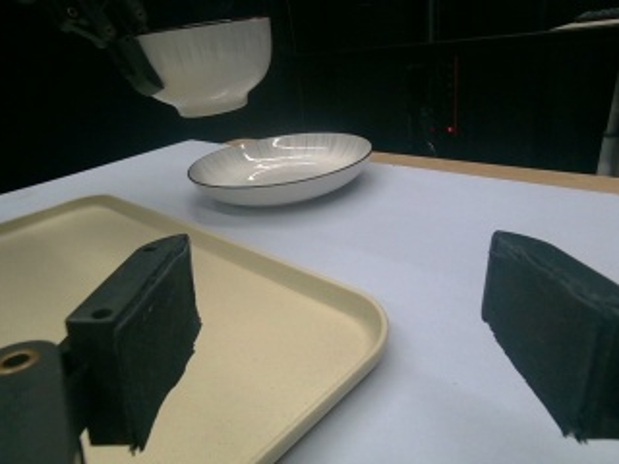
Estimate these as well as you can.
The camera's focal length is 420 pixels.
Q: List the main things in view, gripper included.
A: beige tray, white plate, white bowl, black gripper fingers, another dark gripper or arm
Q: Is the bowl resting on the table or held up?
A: held up in the air
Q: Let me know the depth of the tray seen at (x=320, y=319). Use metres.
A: 0.215 m
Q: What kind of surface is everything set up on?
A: A white tabletop with a light wood-coloured edge at the back, against a dark background.
